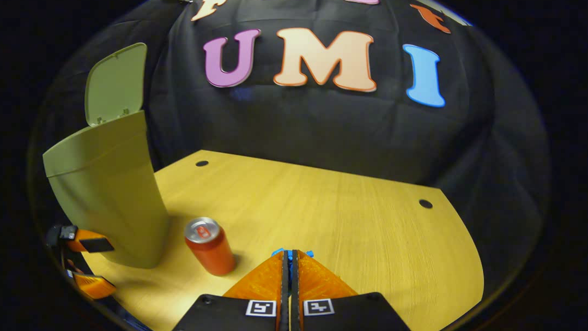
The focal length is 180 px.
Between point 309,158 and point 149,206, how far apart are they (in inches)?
22.41

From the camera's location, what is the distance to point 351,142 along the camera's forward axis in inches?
23.50

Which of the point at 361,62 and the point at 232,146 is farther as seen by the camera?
the point at 232,146

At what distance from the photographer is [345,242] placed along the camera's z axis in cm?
31.9

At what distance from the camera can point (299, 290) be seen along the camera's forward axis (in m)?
0.074

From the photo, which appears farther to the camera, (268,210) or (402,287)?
(268,210)

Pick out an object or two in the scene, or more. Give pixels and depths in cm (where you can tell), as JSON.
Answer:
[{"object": "bin", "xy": [105, 192]}, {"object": "wooden table", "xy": [334, 214], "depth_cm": 41.4}, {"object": "can", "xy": [210, 247], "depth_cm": 18.3}]

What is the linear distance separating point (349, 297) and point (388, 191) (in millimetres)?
571

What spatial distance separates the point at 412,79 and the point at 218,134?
2.819 feet

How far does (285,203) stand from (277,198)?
0.115 ft

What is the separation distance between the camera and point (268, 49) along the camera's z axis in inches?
20.45

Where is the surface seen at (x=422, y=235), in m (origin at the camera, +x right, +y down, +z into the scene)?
(0.334, 0.195, 0.318)

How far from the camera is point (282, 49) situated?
0.508 meters

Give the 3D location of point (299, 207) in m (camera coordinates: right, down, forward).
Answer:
(0.016, 0.124, 0.441)

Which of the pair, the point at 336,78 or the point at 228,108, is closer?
the point at 336,78

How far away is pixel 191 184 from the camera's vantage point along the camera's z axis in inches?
20.44

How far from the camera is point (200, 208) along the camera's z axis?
40.3 centimetres

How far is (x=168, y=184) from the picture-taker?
0.509 meters
